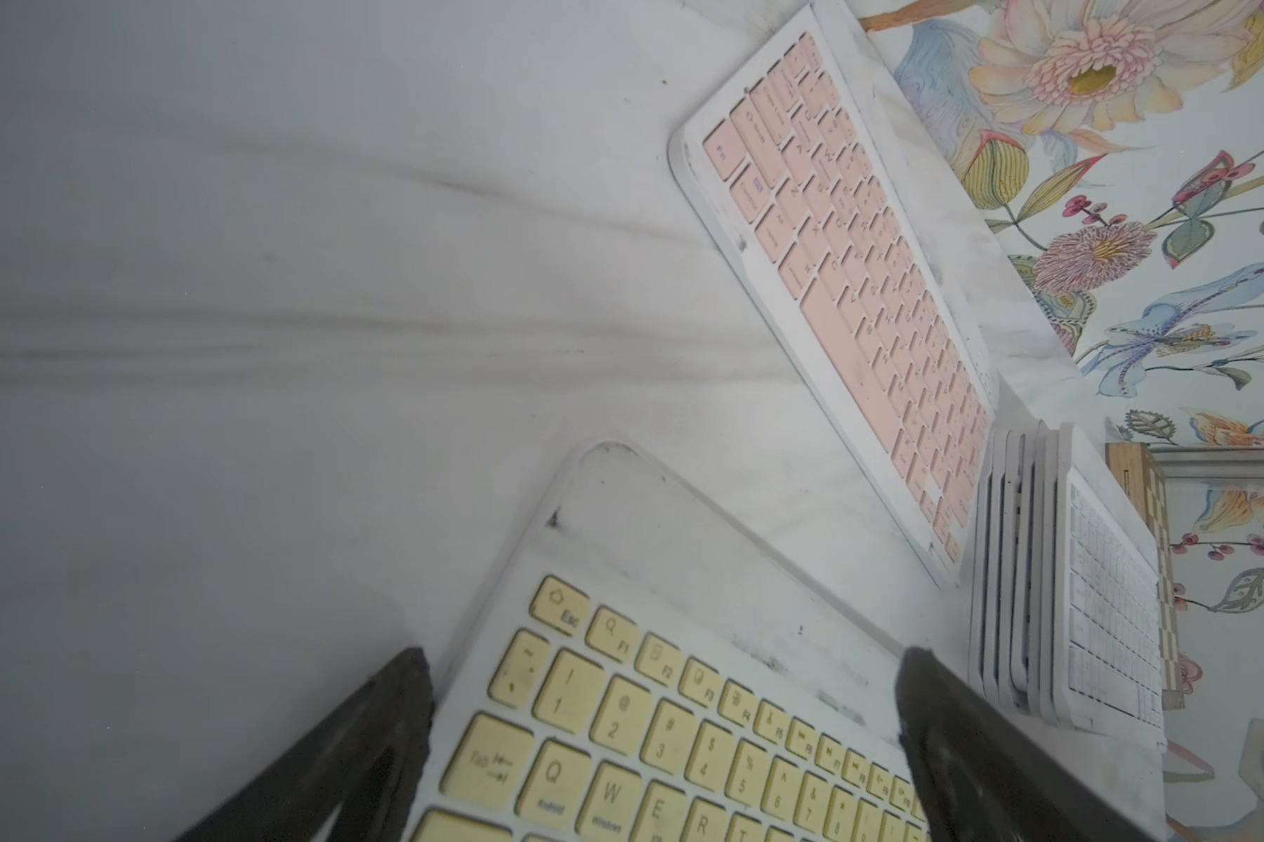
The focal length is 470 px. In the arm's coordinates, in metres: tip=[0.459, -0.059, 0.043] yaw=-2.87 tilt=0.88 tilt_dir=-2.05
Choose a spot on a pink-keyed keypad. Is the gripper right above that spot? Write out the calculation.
Pink-keyed keypad: pixel (793, 162)
Going straight down, the gripper lands at: (588, 636)
Gap right in the image ≈ 0.089 m
Gap up in the image ≈ 0.157 m
Image right, in the arm's axes = (cos(yaw), sin(yaw)) = (cos(-2.87), sin(-2.87)) = (-0.963, -0.268)
Image up, in the arm's axes = (-sin(yaw), cos(yaw)) = (0.268, -0.963)
Move = gap right * image right + gap up * image up = 0.089 * (-0.963, -0.268) + 0.157 * (0.268, -0.963) = (-0.044, -0.175) m
Target = tip + move = (0.459, -0.059) + (-0.044, -0.175) = (0.415, -0.234) m
Distance to move = sqrt((-0.044)^2 + (-0.175)^2) = 0.180 m
Lined up (within 0.02 m)? 0.180 >= 0.02, so no
